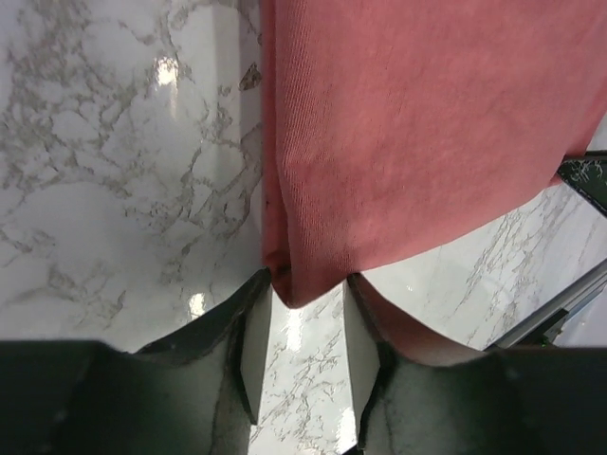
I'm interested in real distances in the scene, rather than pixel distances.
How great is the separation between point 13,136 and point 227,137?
0.173 ft

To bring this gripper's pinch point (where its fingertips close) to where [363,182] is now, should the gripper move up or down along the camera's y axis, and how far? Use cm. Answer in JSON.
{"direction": "up", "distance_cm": 3.5}

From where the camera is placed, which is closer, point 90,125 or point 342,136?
point 90,125

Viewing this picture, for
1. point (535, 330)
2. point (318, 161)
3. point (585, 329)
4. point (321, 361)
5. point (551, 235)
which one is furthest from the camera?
point (585, 329)

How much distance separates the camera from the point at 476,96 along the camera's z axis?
5.86 inches

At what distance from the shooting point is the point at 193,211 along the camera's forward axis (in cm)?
12.0

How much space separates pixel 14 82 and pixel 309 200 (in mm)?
81

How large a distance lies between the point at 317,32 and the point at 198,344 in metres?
0.09

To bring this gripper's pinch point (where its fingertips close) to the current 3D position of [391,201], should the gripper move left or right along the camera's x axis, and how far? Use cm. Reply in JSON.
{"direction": "right", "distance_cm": 3.3}

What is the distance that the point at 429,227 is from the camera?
16.2 cm

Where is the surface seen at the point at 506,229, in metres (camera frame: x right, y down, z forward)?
(0.151, 0.001, 0.281)

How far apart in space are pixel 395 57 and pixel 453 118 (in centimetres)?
4.2

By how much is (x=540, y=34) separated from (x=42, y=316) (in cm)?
21.1

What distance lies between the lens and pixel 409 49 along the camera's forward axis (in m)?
0.12

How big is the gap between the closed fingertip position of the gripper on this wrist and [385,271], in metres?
0.07

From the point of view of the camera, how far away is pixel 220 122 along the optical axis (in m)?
0.11

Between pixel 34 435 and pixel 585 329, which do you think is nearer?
pixel 34 435

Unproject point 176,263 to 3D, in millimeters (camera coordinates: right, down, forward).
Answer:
(-44, 11, 125)

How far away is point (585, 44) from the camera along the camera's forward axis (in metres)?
0.18

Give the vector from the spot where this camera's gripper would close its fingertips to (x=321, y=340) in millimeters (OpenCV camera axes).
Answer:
(9, 42, 50)

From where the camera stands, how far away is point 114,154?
3.87 inches

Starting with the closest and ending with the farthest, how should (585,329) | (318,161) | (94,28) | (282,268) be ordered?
1. (94,28)
2. (318,161)
3. (282,268)
4. (585,329)

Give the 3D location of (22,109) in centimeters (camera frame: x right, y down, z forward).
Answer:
(-6.5, -2.7, 8.3)

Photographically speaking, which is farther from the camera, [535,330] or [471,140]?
[535,330]

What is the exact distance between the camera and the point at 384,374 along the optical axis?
6.1 centimetres

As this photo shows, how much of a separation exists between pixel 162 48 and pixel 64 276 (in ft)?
0.23

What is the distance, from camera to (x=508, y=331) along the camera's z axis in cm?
42.5
